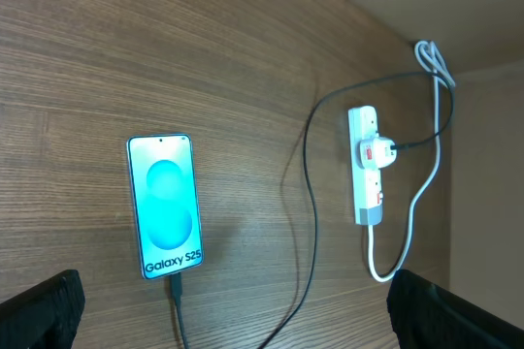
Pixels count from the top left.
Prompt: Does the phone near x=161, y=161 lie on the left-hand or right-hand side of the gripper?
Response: I'm going with left.

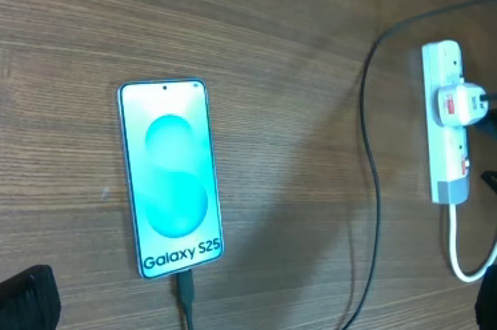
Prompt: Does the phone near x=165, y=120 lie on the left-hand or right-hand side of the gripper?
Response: I'm going with left.

